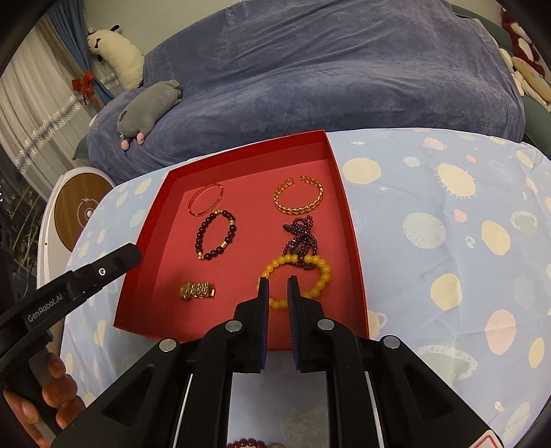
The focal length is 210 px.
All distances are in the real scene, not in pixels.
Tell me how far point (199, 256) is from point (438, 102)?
2.805ft

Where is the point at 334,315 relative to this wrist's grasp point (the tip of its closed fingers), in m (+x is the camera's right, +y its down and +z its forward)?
(0.047, 0.033, 0.035)

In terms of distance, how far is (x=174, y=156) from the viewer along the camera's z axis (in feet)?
2.681

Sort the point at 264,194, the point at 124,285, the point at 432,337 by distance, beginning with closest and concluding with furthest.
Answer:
the point at 432,337, the point at 124,285, the point at 264,194

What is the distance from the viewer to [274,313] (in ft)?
0.596

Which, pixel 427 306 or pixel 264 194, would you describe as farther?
pixel 264 194

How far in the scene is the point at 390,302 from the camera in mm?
157

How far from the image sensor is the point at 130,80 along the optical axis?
1.013 m

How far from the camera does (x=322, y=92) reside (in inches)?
23.31

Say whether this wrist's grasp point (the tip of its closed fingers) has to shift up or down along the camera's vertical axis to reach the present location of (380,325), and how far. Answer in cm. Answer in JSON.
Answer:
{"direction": "down", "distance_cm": 4.1}

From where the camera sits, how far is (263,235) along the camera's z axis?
236mm

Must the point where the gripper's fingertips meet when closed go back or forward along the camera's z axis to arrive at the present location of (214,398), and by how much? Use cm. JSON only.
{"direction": "back", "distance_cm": 8.6}

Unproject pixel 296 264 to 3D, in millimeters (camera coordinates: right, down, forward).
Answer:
(18, 30, 198)

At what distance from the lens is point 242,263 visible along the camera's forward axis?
0.223 meters

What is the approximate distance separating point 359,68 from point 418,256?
2.647 ft

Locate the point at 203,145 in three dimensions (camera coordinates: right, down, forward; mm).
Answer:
(-298, -349, 777)

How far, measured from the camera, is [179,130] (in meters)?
0.761

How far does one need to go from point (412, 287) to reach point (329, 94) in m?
0.669

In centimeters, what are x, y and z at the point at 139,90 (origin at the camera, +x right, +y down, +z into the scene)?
(-94.5, -97.9, 99.4)

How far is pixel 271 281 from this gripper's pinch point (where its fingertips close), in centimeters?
7.2

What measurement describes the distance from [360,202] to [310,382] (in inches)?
7.46

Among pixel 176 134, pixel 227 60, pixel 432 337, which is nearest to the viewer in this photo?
pixel 432 337

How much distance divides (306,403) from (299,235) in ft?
0.512

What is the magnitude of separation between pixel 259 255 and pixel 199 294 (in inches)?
3.03

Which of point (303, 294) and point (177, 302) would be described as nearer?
point (303, 294)

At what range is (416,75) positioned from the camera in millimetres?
502

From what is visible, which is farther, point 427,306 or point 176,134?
point 176,134
